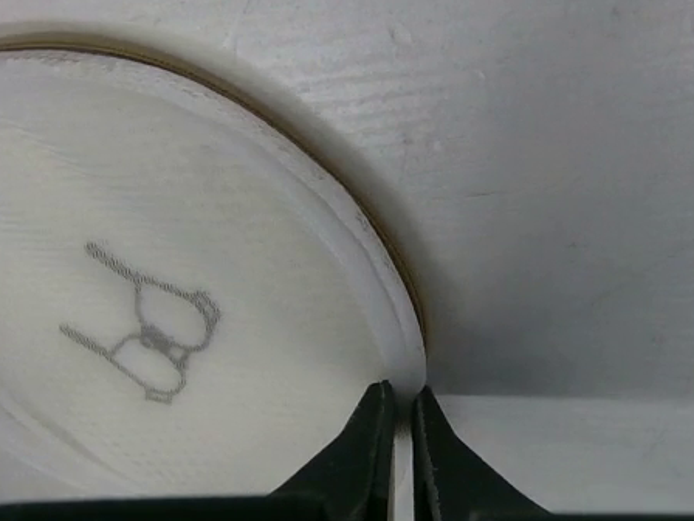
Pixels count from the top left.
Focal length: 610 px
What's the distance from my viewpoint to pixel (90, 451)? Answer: That's 20.9 cm.
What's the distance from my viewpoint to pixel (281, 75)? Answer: That's 11.4 cm.
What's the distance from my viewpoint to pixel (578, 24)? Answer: That's 9.1 cm.
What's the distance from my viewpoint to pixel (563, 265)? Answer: That's 11.6 cm.
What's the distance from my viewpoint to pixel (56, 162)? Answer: That's 14.3 cm.
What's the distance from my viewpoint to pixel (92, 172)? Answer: That's 14.1 cm.
